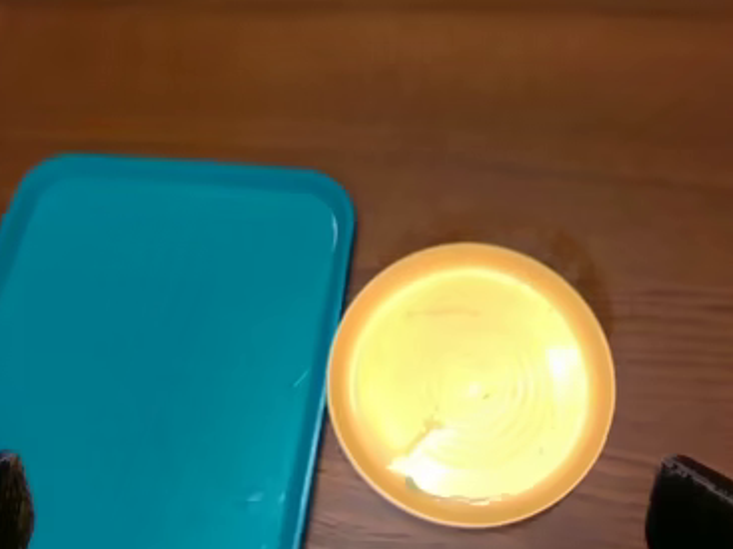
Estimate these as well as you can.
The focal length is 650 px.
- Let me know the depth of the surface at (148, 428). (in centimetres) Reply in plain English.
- The estimated depth of the surface at (148, 428) from the camera is 46.8 centimetres.
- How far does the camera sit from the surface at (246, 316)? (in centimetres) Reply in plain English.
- Relative to the camera, the surface at (246, 316) sits at a depth of 49.4 centimetres.
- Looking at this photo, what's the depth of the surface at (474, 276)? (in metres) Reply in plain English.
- The surface at (474, 276) sits 0.462 metres from the camera.
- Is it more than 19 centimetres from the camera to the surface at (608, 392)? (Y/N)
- Y
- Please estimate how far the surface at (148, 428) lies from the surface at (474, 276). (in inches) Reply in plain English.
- The real-world distance between the surface at (148, 428) and the surface at (474, 276) is approximately 10.2 inches.
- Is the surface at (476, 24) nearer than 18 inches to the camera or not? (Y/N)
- N
